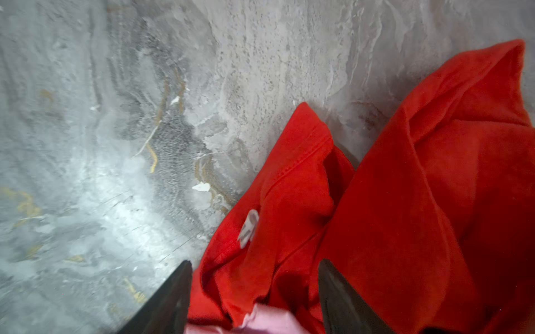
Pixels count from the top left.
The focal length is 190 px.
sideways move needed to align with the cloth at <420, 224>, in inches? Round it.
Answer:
right 3
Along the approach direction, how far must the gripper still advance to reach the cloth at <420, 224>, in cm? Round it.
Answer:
1
